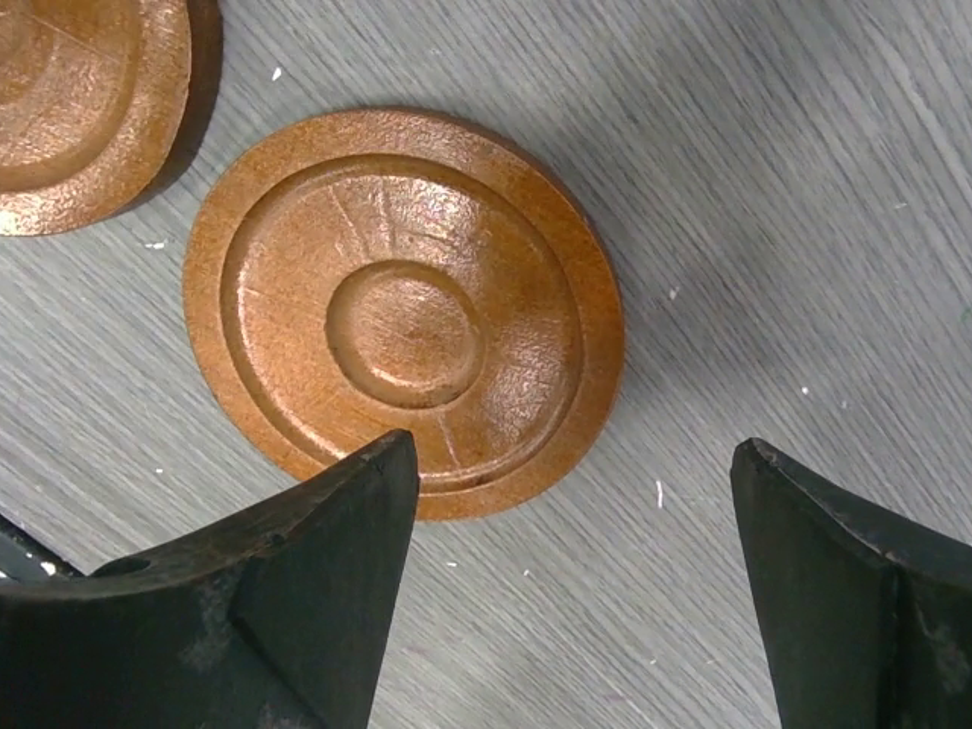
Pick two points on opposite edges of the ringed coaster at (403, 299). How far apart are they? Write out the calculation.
Actual size ≈ 10.7 cm
Opposite edges: (191, 239), (618, 376)
Apparent size = √((618 - 191)² + (376 - 239)²) = 448 px
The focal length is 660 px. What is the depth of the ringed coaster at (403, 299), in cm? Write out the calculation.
Depth = focal length × actual size / apparent size = 660 × 10.7 / 448 = 15.8 cm
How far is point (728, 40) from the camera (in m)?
0.14
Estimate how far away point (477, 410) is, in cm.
17.4
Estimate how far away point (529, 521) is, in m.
0.20
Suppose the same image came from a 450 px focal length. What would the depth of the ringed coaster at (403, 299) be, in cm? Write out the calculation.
Depth = focal length × actual size / apparent size = 450 × 10.7 / 448 = 10.7 cm
